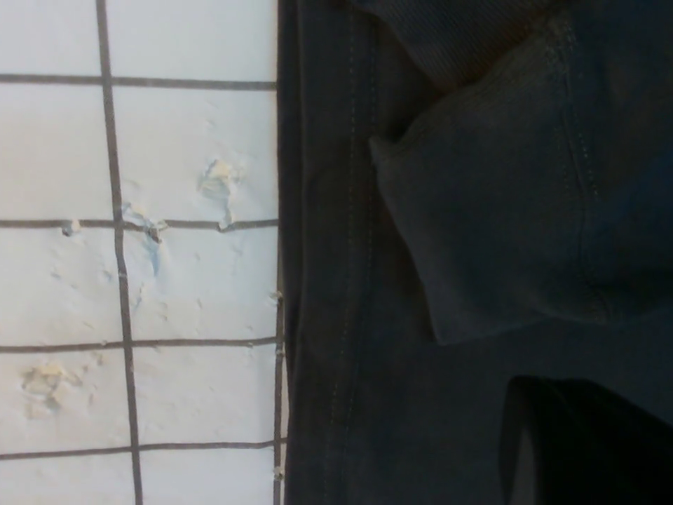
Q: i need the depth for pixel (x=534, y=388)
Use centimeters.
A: 10.8 cm
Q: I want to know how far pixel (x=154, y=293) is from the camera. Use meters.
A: 0.193 m
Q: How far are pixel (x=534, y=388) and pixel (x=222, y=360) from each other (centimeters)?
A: 12.1 cm
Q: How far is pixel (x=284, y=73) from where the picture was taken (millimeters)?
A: 173 mm
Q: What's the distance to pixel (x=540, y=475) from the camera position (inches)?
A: 3.4 in
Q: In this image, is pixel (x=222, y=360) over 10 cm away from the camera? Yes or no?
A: yes
